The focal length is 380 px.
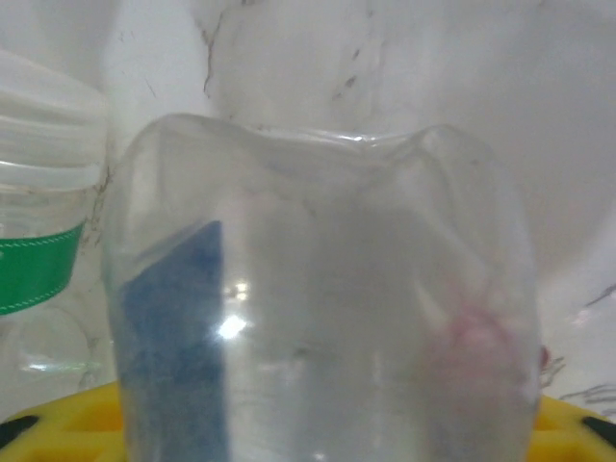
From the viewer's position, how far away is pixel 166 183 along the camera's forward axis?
0.096m

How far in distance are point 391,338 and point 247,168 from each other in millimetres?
51

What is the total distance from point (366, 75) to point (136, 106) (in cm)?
6.0

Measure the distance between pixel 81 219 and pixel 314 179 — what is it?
0.233ft

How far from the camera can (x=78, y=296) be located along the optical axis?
0.121 metres

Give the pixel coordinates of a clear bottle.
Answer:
(318, 289)

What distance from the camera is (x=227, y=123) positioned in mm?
94

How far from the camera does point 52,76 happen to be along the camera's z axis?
0.331 ft

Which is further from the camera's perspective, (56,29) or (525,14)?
(56,29)

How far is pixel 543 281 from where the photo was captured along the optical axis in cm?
8.2

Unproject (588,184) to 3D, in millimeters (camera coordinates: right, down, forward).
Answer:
(57, -10, 76)

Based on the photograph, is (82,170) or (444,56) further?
(82,170)

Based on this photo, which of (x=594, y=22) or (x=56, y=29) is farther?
(x=56, y=29)

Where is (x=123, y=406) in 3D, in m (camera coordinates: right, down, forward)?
(-0.034, 0.032, 0.070)

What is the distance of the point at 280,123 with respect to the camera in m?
0.090

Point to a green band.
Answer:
[38, 260]

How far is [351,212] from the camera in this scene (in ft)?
0.282

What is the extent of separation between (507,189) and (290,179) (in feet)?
0.156

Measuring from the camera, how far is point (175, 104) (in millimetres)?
96
